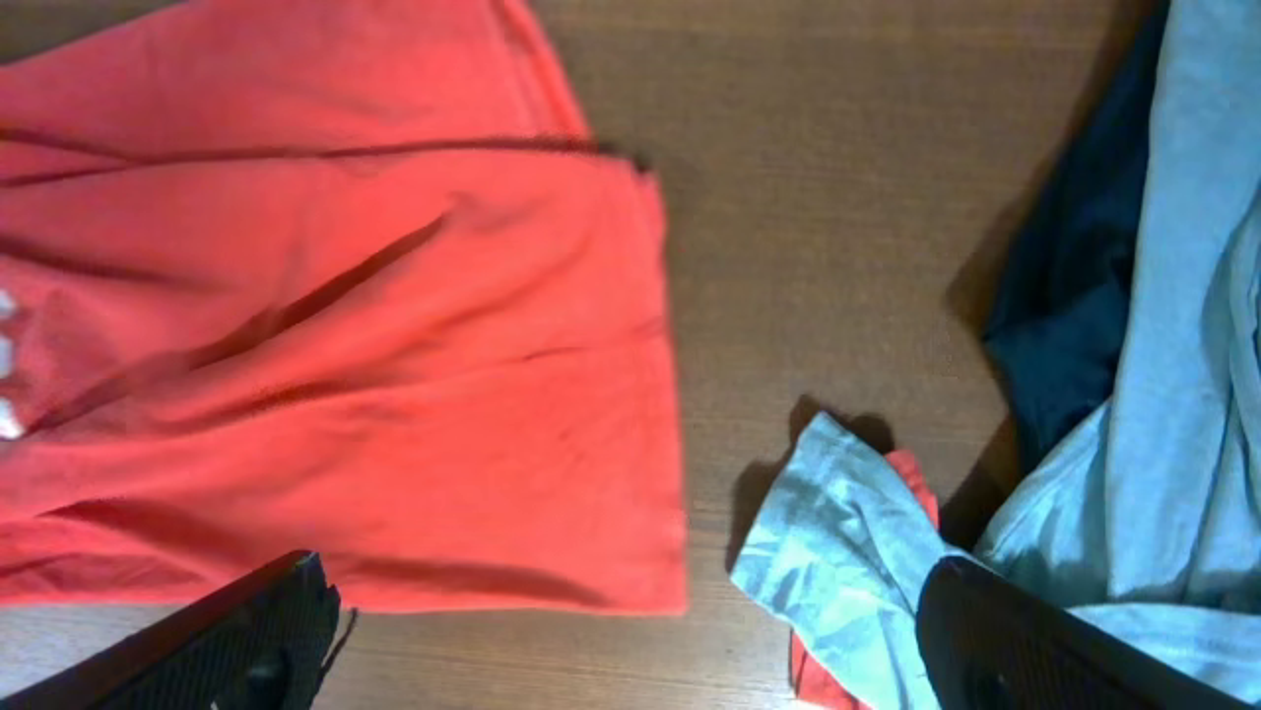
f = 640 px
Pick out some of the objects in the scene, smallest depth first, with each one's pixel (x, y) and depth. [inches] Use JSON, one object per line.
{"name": "light blue cloth", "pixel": [1143, 523], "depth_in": 11.6}
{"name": "dark navy cloth", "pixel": [1055, 332], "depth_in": 11.6}
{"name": "red cloth", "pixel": [363, 286], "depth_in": 13.5}

